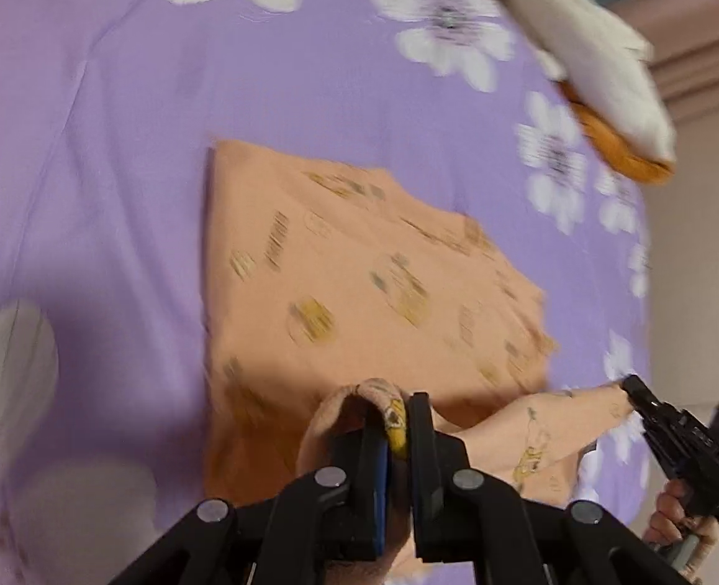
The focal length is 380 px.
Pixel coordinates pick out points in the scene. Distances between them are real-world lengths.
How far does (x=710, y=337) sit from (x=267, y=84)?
1477 mm

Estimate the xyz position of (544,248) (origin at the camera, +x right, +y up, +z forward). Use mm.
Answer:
(252, 62, 479)

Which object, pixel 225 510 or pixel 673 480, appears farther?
pixel 673 480

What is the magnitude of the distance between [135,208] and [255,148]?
7.5 cm

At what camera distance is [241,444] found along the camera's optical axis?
0.170 metres

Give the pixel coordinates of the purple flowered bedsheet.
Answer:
(92,119)

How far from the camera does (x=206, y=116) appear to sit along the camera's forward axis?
0.687 ft

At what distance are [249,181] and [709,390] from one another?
4.807 ft

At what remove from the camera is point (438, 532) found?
6.3 cm

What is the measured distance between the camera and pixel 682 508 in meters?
0.197

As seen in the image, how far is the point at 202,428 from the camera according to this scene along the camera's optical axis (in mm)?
167

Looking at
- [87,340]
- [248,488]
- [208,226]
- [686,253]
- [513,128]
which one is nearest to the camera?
[87,340]

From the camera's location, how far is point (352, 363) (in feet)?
0.749

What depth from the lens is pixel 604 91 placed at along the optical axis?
0.551 metres

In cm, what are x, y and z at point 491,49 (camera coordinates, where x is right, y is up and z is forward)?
(18.5, 36.9, 46.4)

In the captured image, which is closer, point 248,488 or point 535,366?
point 248,488

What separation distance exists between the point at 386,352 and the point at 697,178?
1677 mm

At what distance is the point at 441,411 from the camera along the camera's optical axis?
264 millimetres
